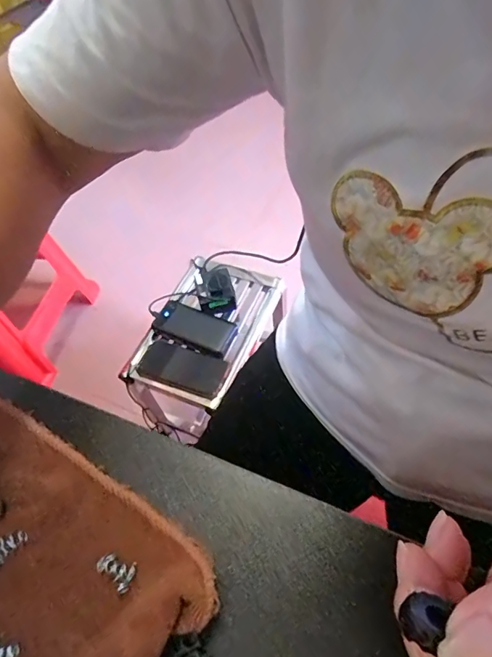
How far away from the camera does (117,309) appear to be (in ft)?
4.423

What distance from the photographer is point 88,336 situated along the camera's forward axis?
1269 millimetres

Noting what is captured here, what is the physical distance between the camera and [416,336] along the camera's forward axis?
290 millimetres

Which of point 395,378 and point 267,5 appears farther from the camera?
point 395,378

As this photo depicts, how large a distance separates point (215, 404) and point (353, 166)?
1.825 feet

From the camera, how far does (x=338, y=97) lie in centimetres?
22.0

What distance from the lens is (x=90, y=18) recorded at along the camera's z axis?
212 mm

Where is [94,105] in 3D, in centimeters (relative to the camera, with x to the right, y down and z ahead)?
(-8.5, -12.5, 23.8)

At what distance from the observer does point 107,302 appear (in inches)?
52.03

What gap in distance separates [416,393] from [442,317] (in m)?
0.076

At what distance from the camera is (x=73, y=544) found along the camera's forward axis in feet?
0.716

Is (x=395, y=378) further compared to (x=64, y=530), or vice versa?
(x=395, y=378)

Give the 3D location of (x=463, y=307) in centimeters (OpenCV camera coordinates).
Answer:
(12.4, -1.2, 24.3)

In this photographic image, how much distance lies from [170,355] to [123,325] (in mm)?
633

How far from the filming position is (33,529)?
0.223 metres

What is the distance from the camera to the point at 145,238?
1353 millimetres

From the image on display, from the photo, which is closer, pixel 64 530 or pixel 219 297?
pixel 64 530

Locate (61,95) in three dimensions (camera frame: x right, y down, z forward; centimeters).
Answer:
(-10.0, -12.6, 23.0)

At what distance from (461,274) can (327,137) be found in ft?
0.344

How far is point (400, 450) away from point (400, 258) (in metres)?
0.158

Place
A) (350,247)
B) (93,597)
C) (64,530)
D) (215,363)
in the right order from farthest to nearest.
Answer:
1. (215,363)
2. (350,247)
3. (64,530)
4. (93,597)

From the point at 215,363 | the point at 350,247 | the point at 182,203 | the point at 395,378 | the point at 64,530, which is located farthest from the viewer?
the point at 182,203

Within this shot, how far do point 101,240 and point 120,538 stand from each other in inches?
45.11
